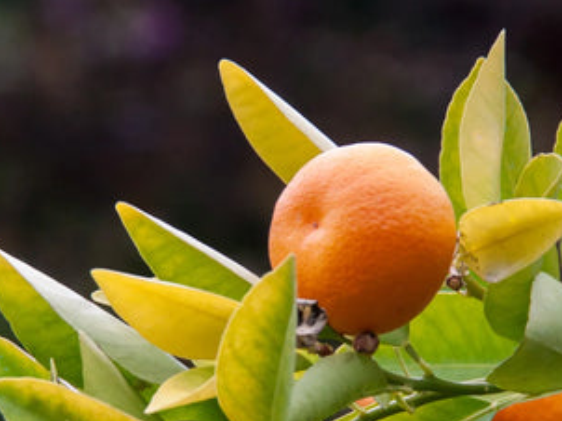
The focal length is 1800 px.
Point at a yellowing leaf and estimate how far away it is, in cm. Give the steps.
Position in the image: (168, 312)
Opposite edges: (92, 274), (220, 334)
Span in pixels = √((220 − 92)² + (334 − 274)²) = 141 px
True span ≈ 3.4 cm
Depth = focal length × true span / span in pixels = 1800 × 3.4 / 141 = 43.4 cm
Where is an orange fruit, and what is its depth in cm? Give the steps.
Position in the image: (365, 235)
Opposite edges: (326, 151), (406, 323)
Span in pixels = √((406 − 326)² + (323 − 151)²) = 190 px
True span ≈ 4.4 cm
Depth = focal length × true span / span in pixels = 1800 × 4.4 / 190 = 41.7 cm
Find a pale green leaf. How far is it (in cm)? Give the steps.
Position in the image: (270, 123)
Opposite edges: (220, 62), (306, 161)
Span in pixels = √((306 − 220)² + (161 − 62)²) = 131 px
True span ≈ 3.4 cm
Depth = focal length × true span / span in pixels = 1800 × 3.4 / 131 = 46.7 cm
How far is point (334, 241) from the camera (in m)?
0.417
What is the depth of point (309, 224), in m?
0.422
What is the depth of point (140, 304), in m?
0.427
